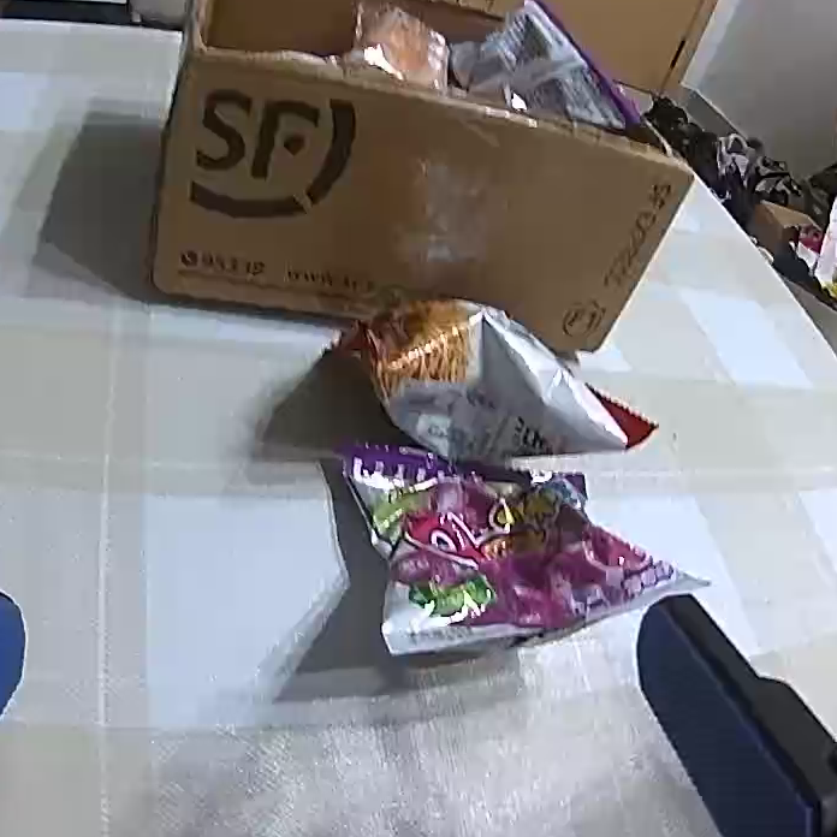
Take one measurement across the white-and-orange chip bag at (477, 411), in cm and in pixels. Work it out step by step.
Physical span ≈ 5.2 cm
Endpoints: (443, 458), (533, 338)
Span in pixels = √((533 - 443)² + (458 - 338)²) = 150 px
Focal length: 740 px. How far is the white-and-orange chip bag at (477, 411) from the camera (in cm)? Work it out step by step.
Depth = focal length · physical span / span in pixels = 740 · 5.2 / 150 = 25.7 cm
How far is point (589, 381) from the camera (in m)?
0.34
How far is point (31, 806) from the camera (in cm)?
15.8
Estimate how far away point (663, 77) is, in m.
2.85
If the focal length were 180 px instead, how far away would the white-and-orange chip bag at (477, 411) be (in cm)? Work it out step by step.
Depth = focal length · physical span / span in pixels = 180 · 5.2 / 150 = 6.2 cm
